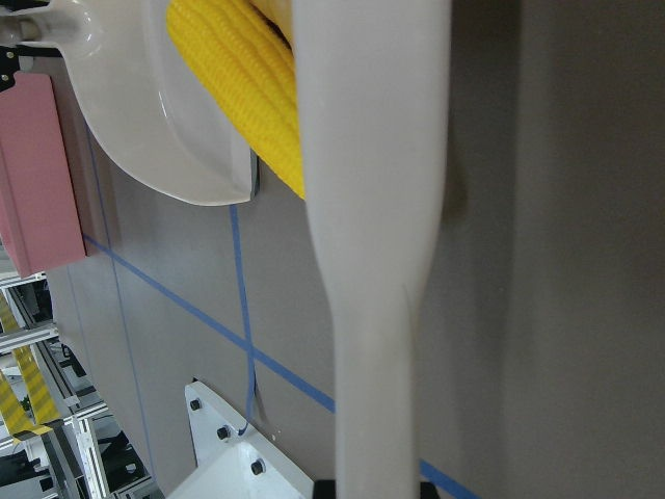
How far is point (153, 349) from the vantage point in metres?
0.633

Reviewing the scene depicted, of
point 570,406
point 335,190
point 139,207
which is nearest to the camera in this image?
point 335,190

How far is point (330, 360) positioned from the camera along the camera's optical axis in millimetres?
303

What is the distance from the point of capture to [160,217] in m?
0.493

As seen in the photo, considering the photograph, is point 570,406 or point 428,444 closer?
point 570,406

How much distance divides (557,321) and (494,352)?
34 millimetres

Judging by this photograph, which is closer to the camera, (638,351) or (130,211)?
(638,351)

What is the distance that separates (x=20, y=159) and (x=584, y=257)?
813mm

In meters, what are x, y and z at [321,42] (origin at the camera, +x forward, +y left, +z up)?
(0.107, 0.003, 0.046)

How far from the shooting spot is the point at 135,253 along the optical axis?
23.31 inches

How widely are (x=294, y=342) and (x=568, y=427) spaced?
0.625ft

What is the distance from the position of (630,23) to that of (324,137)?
0.101 meters

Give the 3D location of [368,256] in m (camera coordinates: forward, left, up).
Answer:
(0.109, -0.008, -0.002)

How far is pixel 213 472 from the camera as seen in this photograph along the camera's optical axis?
0.398 metres

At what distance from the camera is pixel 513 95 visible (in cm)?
17.0

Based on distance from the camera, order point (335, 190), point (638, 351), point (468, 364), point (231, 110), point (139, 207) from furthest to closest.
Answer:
point (139, 207)
point (231, 110)
point (468, 364)
point (638, 351)
point (335, 190)

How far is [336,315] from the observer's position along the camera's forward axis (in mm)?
115

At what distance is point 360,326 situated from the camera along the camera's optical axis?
0.110 m

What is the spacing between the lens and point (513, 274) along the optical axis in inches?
7.36

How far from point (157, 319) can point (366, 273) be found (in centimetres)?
53.1

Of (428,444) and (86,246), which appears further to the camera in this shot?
(86,246)

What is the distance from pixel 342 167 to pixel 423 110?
0.86 inches

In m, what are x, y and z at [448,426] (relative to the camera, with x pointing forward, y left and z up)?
(0.235, -0.056, -0.087)
